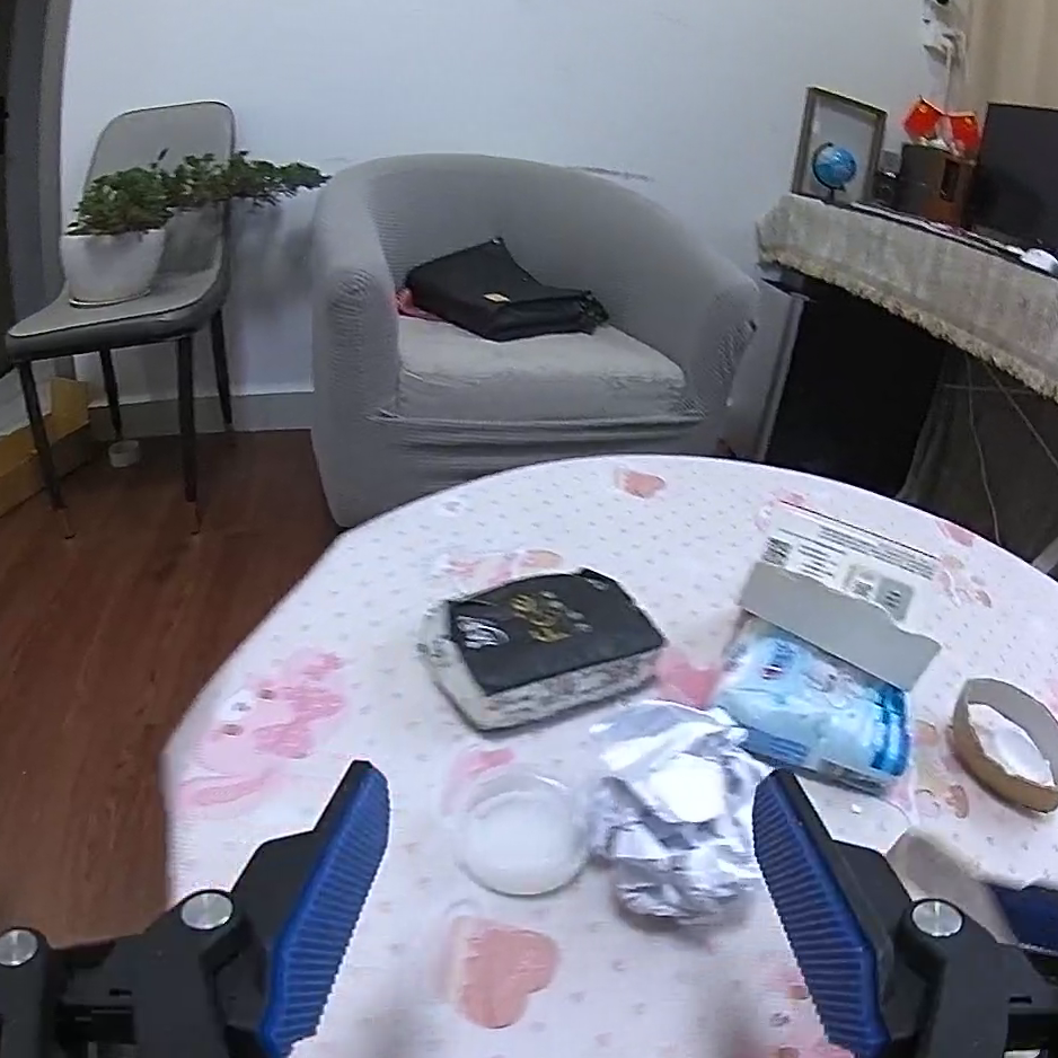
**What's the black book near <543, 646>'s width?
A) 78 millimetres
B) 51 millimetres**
A) 78 millimetres

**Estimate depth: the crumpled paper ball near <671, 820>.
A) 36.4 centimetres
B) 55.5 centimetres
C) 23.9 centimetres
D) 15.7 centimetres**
D) 15.7 centimetres

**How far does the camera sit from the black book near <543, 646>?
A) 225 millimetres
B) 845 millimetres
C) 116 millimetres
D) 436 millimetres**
A) 225 millimetres

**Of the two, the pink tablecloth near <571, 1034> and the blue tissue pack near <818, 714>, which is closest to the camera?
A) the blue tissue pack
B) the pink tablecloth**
B) the pink tablecloth

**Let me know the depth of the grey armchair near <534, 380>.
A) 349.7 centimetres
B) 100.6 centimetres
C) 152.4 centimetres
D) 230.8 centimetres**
B) 100.6 centimetres

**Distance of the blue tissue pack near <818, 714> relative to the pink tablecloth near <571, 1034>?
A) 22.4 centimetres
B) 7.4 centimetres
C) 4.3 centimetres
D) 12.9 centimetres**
D) 12.9 centimetres

